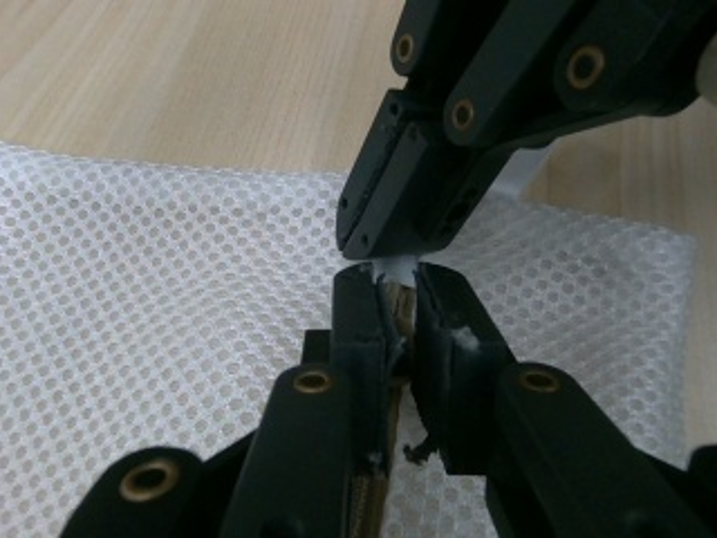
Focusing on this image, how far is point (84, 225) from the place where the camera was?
129mm

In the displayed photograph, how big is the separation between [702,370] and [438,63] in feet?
0.309

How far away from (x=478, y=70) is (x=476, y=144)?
0.46 inches

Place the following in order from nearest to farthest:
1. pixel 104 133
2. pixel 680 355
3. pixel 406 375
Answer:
1. pixel 406 375
2. pixel 680 355
3. pixel 104 133

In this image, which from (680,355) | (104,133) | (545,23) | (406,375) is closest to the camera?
(545,23)

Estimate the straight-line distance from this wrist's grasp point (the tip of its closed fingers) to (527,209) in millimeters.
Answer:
40

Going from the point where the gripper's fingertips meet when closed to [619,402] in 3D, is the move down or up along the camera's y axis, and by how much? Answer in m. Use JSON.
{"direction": "down", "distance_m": 0.022}

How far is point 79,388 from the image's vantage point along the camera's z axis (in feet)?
0.372

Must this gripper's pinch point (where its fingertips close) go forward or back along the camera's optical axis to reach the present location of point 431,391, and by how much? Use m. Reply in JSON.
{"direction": "back", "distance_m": 0.033}

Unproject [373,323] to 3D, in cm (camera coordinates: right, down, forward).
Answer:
(0.2, 0.8, 7.3)

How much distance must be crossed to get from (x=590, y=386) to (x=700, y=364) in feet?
0.098

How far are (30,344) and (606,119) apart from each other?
132 millimetres

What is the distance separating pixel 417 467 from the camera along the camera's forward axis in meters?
0.093

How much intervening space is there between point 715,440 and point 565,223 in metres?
0.059

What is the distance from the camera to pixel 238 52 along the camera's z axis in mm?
161

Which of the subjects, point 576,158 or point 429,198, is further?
point 576,158

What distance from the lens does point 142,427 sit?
0.359ft

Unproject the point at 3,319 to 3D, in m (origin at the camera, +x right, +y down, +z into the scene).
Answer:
(-0.089, 0.013, 0.120)

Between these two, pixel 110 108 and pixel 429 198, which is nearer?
pixel 429 198

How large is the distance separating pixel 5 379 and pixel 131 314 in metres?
0.032

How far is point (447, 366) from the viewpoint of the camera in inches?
2.85

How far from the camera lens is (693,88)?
0.062m

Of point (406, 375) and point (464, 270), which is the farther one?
point (464, 270)

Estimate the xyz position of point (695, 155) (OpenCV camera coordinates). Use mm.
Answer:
(96, -32, 137)

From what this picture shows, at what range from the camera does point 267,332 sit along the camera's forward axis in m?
0.115

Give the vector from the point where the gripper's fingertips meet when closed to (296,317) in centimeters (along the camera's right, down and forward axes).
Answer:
(-2.4, 0.4, 0.3)

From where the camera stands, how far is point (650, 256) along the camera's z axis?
0.115m
